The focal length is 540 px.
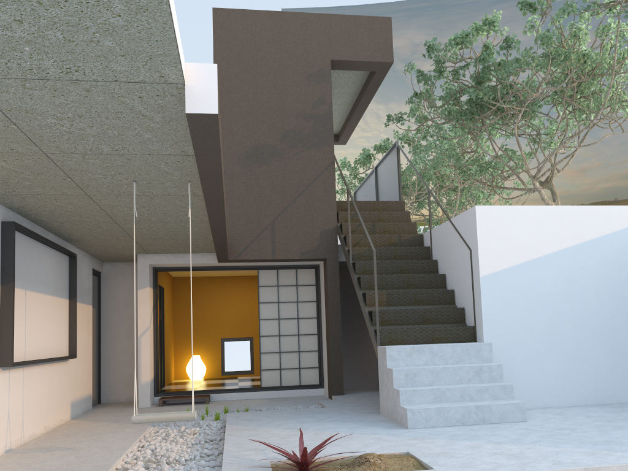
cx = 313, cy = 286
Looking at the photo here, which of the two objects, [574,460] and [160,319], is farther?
[160,319]

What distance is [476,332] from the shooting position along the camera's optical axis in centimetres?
605

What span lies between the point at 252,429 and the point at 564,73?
22.0ft

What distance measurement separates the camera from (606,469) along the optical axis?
3.39 m

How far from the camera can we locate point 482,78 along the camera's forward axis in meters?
8.05

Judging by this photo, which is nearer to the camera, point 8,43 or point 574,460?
point 8,43

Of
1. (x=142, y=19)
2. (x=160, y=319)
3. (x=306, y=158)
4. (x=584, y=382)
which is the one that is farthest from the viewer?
(x=160, y=319)

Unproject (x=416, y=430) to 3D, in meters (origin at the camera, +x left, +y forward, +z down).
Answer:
(-0.91, 4.81, 1.28)

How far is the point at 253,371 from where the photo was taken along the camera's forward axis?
1103 cm

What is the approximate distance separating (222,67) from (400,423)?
5729mm

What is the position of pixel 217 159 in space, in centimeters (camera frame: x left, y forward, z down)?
(59, 333, -79)

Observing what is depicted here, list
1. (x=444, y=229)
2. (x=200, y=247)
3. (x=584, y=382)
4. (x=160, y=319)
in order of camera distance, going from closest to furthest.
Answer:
(x=584, y=382) < (x=444, y=229) < (x=200, y=247) < (x=160, y=319)

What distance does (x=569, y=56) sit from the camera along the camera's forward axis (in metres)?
7.15

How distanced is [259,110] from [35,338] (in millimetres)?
4463

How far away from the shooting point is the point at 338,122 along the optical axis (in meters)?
11.1

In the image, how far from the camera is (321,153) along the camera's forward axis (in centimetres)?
803

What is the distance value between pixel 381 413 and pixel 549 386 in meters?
1.89

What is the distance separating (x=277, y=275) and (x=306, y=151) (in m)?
1.95

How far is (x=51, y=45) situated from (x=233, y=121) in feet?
19.0

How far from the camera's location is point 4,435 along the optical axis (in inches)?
187

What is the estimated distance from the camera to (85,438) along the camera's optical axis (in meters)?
5.36

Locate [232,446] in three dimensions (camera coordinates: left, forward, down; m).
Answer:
(0.67, 4.42, 1.30)

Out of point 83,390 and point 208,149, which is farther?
point 83,390
